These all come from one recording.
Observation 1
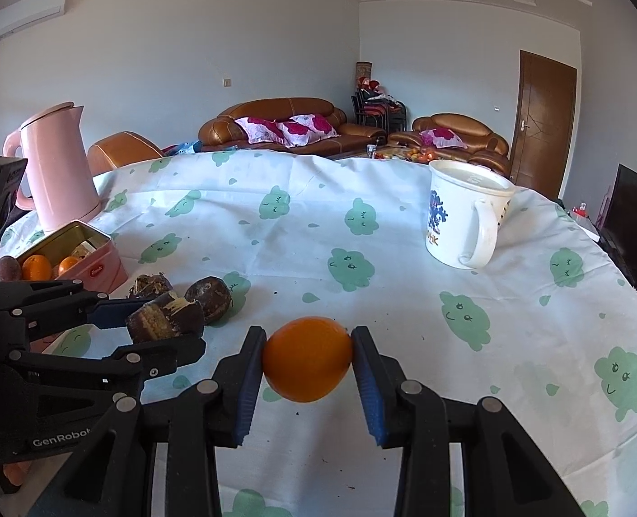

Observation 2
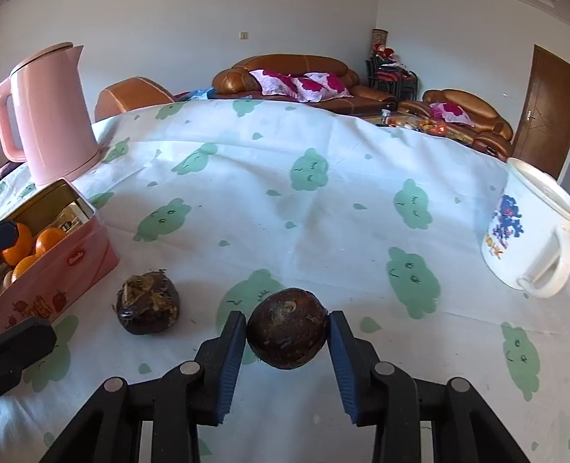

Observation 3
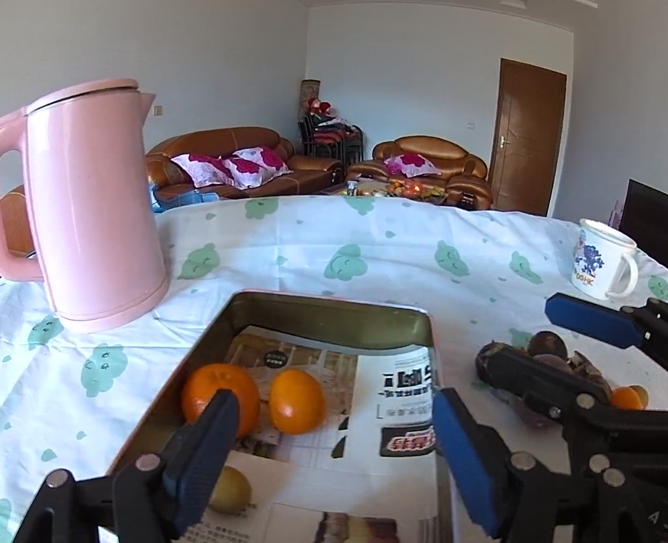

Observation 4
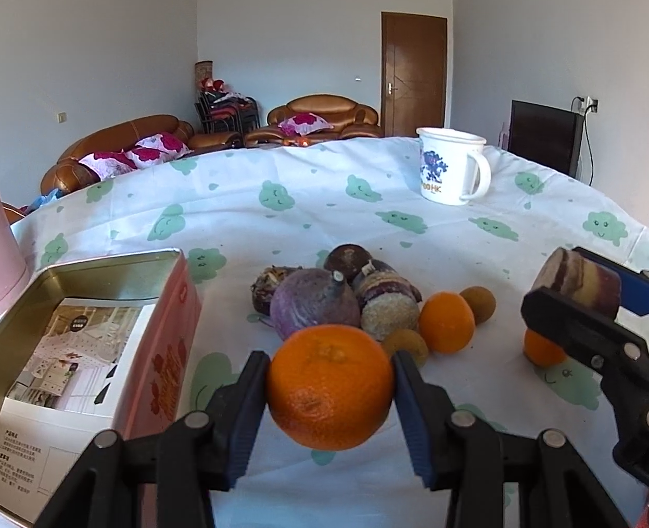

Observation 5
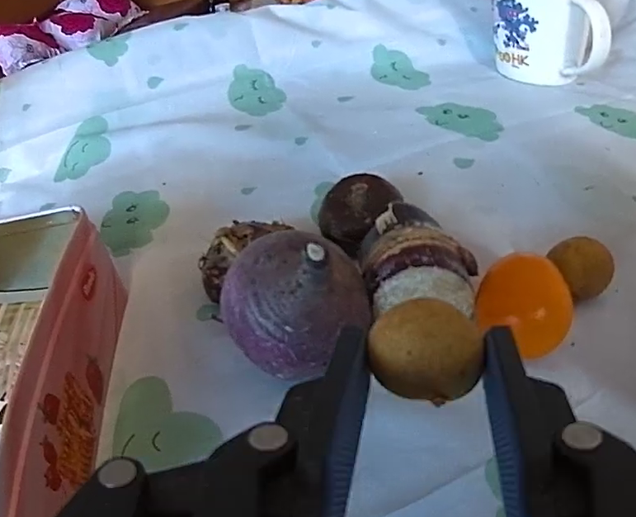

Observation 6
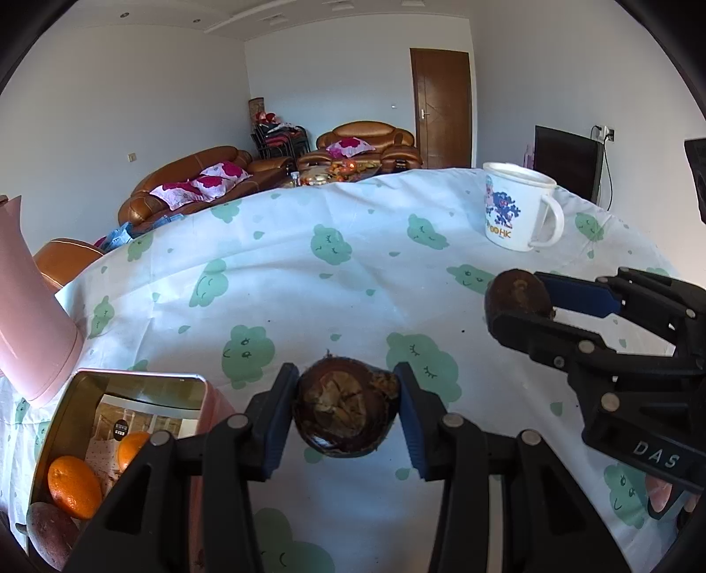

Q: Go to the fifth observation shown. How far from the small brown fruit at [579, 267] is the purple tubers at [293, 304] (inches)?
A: 4.4
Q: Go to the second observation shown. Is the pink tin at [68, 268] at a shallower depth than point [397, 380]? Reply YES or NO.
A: NO
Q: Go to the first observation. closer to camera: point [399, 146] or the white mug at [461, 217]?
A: white mug at [461, 217]
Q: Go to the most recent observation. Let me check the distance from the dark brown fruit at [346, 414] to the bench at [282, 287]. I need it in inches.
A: 7.3
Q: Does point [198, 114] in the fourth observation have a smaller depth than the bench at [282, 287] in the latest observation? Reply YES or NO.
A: NO
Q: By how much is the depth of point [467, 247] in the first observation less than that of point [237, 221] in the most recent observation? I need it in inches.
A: 2.2
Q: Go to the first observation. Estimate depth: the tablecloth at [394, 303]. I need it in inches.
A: 8.8
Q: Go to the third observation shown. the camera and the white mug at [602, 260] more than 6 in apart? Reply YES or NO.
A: YES
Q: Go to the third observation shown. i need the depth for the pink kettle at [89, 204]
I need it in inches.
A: 9.4
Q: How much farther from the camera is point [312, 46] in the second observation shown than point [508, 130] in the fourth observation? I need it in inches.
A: 39.8
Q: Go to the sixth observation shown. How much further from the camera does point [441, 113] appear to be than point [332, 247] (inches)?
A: 110.2
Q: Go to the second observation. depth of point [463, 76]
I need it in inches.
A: 103.1
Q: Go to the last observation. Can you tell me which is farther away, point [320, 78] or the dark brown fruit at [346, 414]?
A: point [320, 78]
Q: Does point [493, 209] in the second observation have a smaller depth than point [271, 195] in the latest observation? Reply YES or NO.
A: YES
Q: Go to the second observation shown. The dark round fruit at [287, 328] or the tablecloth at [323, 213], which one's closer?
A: dark round fruit
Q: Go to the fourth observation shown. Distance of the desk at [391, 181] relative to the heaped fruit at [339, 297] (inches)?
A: 13.4
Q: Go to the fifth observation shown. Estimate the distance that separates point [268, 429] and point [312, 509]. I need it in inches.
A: 0.7
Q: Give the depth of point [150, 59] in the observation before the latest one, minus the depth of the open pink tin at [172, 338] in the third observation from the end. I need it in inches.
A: 8.8
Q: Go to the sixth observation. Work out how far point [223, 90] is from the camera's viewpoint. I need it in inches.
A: 106.0
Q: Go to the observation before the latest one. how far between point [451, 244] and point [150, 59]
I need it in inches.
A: 12.9
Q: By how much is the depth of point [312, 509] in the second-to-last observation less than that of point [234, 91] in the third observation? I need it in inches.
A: 120.3
